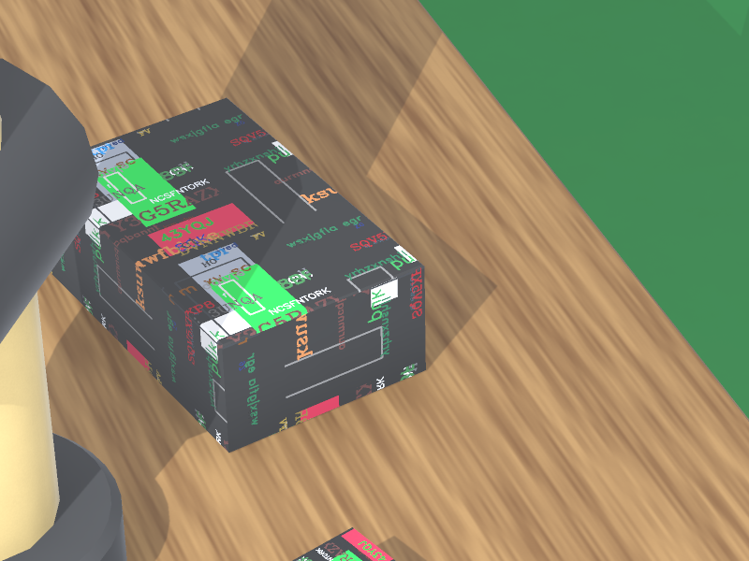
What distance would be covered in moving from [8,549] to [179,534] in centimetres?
8.9

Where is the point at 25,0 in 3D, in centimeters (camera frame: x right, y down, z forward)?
(-18.1, -14.6, 153.4)

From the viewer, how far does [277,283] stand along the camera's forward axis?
123.0cm

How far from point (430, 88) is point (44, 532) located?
405mm

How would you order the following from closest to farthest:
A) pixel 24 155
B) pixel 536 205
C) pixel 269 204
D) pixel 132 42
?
pixel 24 155, pixel 269 204, pixel 536 205, pixel 132 42

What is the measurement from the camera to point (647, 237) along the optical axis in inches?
99.59

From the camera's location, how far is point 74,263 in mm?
1306

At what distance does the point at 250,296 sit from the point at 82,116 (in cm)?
25.4

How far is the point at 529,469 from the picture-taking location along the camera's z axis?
3.992 ft

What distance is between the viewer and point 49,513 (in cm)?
113.5

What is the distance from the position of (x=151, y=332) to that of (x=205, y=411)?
46 mm

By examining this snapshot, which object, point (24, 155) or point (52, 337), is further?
point (52, 337)

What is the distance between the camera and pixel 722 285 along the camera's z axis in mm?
2470

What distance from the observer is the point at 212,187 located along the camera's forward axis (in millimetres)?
1289

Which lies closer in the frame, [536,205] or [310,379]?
[310,379]

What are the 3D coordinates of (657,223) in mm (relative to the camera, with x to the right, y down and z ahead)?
(244, -49, 2545)

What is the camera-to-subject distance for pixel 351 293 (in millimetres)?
1224

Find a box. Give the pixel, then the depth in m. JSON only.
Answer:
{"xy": [242, 276], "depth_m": 1.235}
